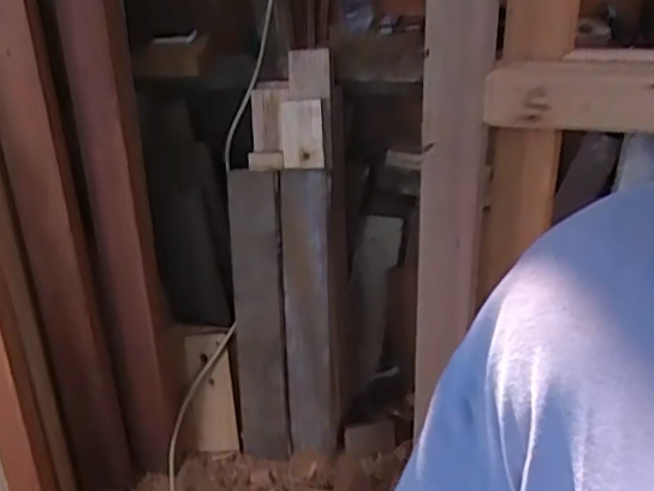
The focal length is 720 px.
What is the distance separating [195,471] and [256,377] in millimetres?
257

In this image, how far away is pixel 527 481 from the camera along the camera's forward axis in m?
0.26

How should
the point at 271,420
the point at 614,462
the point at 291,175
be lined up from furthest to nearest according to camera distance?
1. the point at 271,420
2. the point at 291,175
3. the point at 614,462

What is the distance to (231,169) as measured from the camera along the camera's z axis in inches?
57.22

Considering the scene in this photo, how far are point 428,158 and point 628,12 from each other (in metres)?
0.58

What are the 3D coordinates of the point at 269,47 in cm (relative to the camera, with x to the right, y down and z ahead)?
(-11.6, -40.2, 145.3)

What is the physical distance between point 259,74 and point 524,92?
2.110ft

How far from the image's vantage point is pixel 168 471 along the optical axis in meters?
1.70

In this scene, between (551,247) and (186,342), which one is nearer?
(551,247)

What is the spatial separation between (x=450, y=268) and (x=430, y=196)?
0.18 metres

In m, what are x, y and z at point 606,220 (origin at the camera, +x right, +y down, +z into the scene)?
(0.097, -0.009, 0.251)

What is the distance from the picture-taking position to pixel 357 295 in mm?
1689

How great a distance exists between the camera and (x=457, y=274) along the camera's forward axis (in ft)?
4.33

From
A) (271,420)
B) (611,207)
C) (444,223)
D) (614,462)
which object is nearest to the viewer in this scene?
(614,462)

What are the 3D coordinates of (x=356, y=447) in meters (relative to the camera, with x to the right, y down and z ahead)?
(0.062, 0.427, 1.521)

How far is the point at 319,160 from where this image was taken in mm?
1507

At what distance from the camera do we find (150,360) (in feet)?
5.23

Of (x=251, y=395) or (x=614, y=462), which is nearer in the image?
(x=614, y=462)

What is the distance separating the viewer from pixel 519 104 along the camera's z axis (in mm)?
1068

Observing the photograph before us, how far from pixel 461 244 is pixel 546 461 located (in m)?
1.04

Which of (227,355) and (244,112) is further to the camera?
(227,355)

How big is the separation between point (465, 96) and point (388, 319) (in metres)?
0.71

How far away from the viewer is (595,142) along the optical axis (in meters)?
1.58
